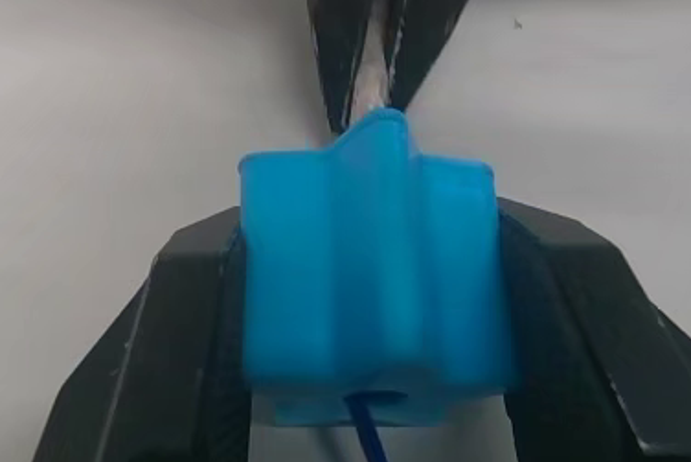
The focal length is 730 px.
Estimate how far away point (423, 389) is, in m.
0.083
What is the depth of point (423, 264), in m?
0.080
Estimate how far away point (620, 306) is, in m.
0.067
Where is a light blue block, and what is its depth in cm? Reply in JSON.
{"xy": [375, 304], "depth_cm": 7.7}
